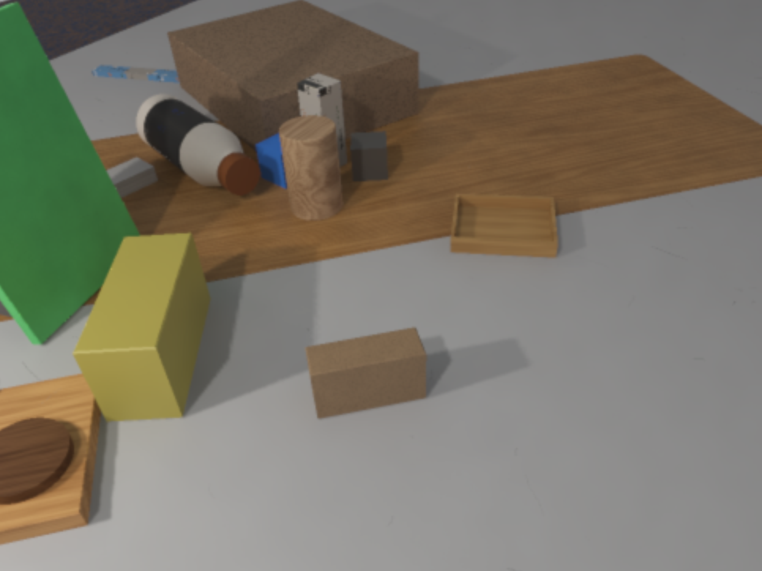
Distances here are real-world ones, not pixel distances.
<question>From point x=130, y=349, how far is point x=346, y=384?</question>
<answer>10.7 centimetres.</answer>
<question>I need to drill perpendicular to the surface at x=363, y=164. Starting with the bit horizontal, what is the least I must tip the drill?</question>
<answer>0°.</answer>
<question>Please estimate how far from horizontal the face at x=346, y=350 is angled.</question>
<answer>0°.</answer>
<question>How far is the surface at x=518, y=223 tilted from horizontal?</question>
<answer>0°.</answer>
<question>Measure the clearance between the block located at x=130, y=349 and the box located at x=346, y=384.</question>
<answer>6.9 centimetres.</answer>
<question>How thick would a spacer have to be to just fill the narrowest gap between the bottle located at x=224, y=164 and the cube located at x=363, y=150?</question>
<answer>7.2 centimetres.</answer>
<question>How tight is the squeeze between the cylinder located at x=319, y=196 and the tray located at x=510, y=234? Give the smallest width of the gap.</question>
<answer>8.5 centimetres.</answer>
